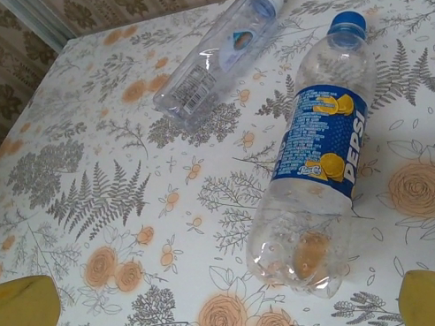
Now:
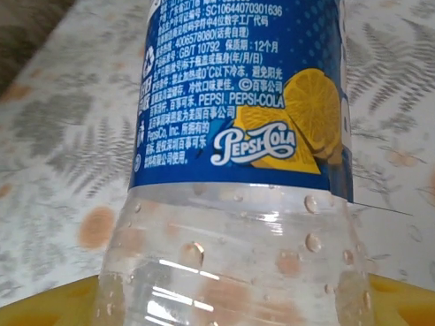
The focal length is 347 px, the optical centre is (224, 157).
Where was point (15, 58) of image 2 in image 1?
[4, 115]
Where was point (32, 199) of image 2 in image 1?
[36, 247]
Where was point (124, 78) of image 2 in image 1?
[110, 124]
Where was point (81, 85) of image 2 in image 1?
[71, 134]
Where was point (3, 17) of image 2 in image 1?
out of view
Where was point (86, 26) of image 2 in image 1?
[68, 78]
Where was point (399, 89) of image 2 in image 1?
hidden
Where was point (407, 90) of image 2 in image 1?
hidden
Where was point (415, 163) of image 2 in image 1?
[372, 172]
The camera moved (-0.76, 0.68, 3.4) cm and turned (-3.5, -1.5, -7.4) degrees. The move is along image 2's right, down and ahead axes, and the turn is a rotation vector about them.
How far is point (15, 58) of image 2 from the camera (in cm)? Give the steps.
In image 1: (4, 115)
Lens distortion: small
With the camera's turn undone = (4, 115) rotated by (3.5, 1.5, 7.4) degrees = (23, 67)
Shift in y = 67 − 58 = 9 px, too small to triangulate
Depth ≈ 61.5 cm
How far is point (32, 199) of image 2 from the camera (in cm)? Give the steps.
In image 1: (36, 247)
Lens distortion: small
With the camera's turn undone = (36, 247) rotated by (3.5, 1.5, 7.4) degrees = (41, 200)
Shift in x = 41 − 32 = 9 px, too small to triangulate
Depth ≈ 37.6 cm
